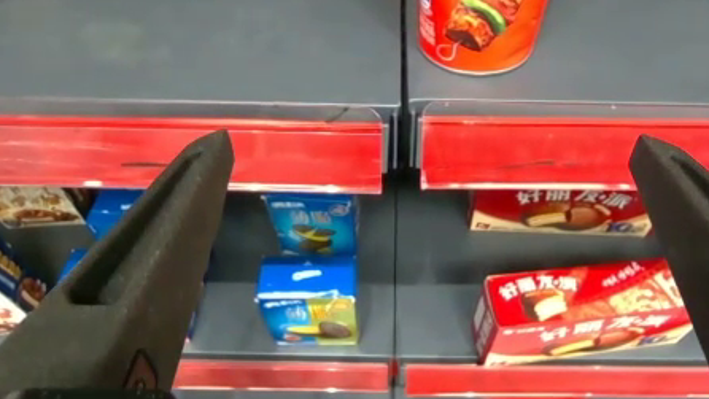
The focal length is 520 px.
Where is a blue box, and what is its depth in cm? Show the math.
Pixel: (307, 290)
Endpoints: (256, 300), (355, 300)
Span in pixels = 355 - 256 = 99 px
Real span ≈ 9.3 cm
Distance = focal length * real span / span in pixels = 520 * 9.3 / 99 = 48.8 cm
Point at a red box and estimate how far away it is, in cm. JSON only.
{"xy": [561, 313], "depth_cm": 49.8}
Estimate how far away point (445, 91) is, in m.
0.272
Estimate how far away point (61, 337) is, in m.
0.070
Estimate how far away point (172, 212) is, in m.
0.095
